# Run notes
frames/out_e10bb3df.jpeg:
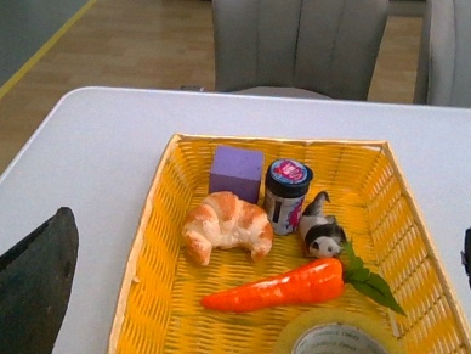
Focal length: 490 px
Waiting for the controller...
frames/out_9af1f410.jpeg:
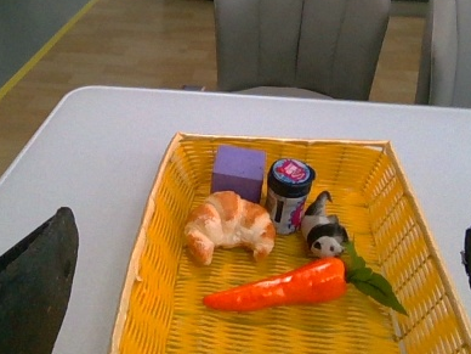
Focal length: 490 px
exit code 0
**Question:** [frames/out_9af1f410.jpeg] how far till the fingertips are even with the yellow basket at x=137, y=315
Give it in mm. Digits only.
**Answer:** 193

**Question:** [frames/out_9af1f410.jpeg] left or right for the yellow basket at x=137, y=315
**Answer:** left

